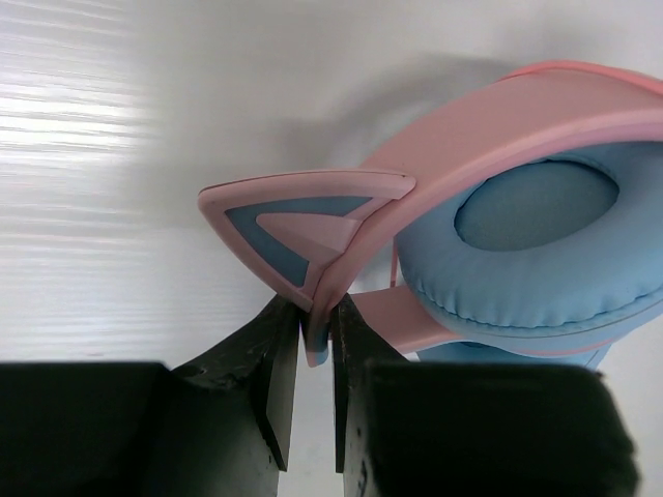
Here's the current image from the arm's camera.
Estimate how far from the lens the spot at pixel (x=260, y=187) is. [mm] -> The depth is 96 mm.
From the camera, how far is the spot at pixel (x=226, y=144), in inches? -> About 6.3 in from the camera.
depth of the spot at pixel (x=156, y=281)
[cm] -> Estimated at 16.9 cm.
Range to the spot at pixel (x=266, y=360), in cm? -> Maybe 8.4 cm.
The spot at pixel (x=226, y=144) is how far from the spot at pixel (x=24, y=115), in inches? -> Roughly 2.6 in.
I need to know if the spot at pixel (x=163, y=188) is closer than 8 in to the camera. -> Yes
